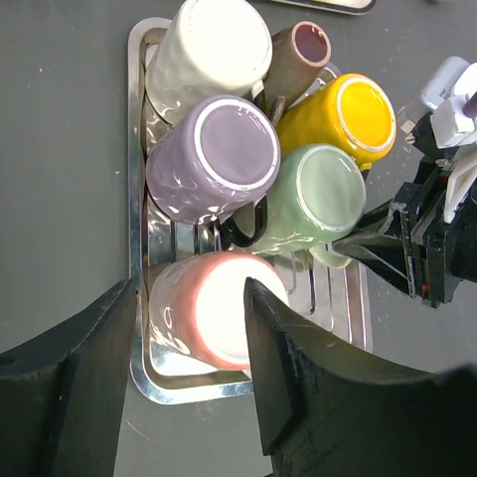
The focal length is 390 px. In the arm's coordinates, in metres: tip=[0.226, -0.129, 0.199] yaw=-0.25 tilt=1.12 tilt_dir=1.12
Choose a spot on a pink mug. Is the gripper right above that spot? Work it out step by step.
Pink mug: at (197, 308)
Where the gripper would land: (102, 306)
Gap right in the image: about 0.046 m
Gap up in the image: about -0.004 m
Image right, in the arm's axes = (cos(yaw), sin(yaw)) = (cos(-0.25), sin(-0.25)) = (0.969, -0.247)
Image up, in the arm's axes = (-sin(yaw), cos(yaw)) = (0.247, 0.969)
Move = gap right * image right + gap up * image up = 0.046 * (0.969, -0.247) + (-0.004) * (0.247, 0.969) = (0.044, -0.015) m
Target = tip + move = (0.226, -0.129) + (0.044, -0.015) = (0.270, -0.144) m
Distance to move = sqrt(0.044^2 + (-0.015)^2) = 0.046 m
Lined up (within 0.02 m)? 0.046 >= 0.02, so no
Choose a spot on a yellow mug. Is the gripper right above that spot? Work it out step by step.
Yellow mug: at (350, 114)
Where the gripper would land: (102, 306)
Gap right in the image: about 0.189 m
Gap up in the image: about 0.164 m
Image right, in the arm's axes = (cos(yaw), sin(yaw)) = (cos(-0.25), sin(-0.25)) = (0.969, -0.247)
Image up, in the arm's axes = (-sin(yaw), cos(yaw)) = (0.247, 0.969)
Move = gap right * image right + gap up * image up = 0.189 * (0.969, -0.247) + 0.164 * (0.247, 0.969) = (0.224, 0.112) m
Target = tip + move = (0.226, -0.129) + (0.224, 0.112) = (0.450, -0.017) m
Distance to move = sqrt(0.224^2 + 0.112^2) = 0.250 m
Lined up (within 0.02 m)? 0.250 >= 0.02, so no
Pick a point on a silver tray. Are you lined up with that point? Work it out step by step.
Silver tray: at (332, 297)
Where the gripper would land: (102, 306)
Gap right in the image: about 0.238 m
Gap up in the image: about 0.013 m
Image right, in the arm's axes = (cos(yaw), sin(yaw)) = (cos(-0.25), sin(-0.25)) = (0.969, -0.247)
Image up, in the arm's axes = (-sin(yaw), cos(yaw)) = (0.247, 0.969)
Move = gap right * image right + gap up * image up = 0.238 * (0.969, -0.247) + 0.013 * (0.247, 0.969) = (0.234, -0.046) m
Target = tip + move = (0.226, -0.129) + (0.234, -0.046) = (0.460, -0.175) m
Distance to move = sqrt(0.234^2 + (-0.046)^2) = 0.238 m
Lined up (within 0.02 m)? 0.238 >= 0.02, so no
